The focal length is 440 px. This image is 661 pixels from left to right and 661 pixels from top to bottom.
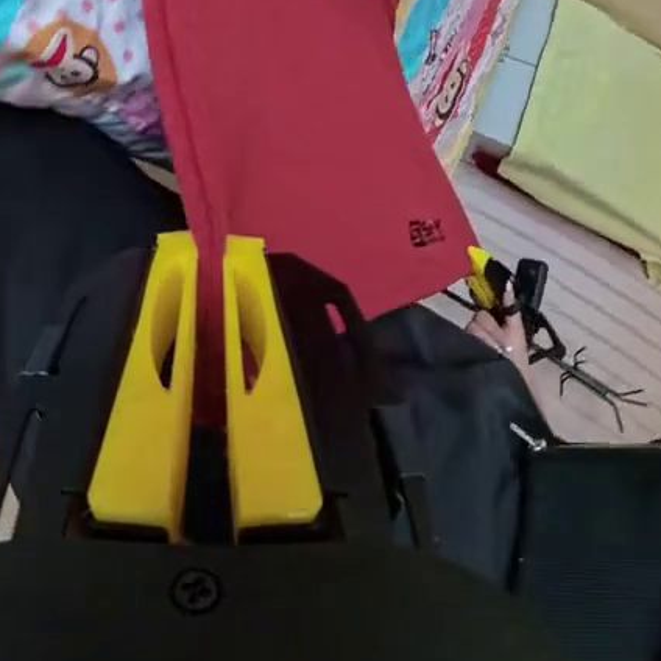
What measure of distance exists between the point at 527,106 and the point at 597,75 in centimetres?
43.0

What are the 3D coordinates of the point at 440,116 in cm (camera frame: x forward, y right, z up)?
(92.9, 27.2, 47.2)

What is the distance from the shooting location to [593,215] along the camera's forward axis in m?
2.060

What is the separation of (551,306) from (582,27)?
59.41 inches

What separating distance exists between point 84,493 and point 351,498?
43mm

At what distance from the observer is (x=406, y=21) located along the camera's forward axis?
1.937 ft

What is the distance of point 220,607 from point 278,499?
22mm

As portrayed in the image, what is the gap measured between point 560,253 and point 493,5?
6.033 feet

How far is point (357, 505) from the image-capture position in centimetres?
7.1

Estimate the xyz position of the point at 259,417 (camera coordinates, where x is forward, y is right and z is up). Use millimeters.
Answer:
(79, -12, -16)

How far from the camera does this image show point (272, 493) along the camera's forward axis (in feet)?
0.230

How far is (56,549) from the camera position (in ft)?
0.160

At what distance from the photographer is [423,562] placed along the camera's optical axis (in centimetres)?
6.0

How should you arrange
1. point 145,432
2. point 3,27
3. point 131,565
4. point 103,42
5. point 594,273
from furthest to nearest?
1. point 594,273
2. point 103,42
3. point 3,27
4. point 145,432
5. point 131,565

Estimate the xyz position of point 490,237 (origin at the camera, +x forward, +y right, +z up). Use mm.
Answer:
(2562, 972, 515)

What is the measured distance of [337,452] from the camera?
0.254 ft

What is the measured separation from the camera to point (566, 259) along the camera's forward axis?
8.001 ft

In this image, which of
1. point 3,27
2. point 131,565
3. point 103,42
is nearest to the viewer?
point 131,565

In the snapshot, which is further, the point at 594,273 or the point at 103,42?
the point at 594,273

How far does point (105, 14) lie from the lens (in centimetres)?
19.0

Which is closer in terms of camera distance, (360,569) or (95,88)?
(360,569)

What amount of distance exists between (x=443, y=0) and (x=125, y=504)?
0.904 m

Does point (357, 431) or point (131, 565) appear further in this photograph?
point (357, 431)
